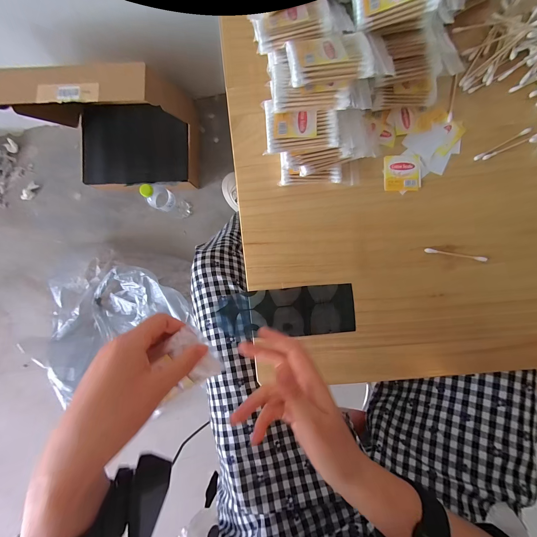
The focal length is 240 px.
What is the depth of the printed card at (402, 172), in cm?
29.7
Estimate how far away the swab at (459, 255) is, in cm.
29.4
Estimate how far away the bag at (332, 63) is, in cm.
22.3
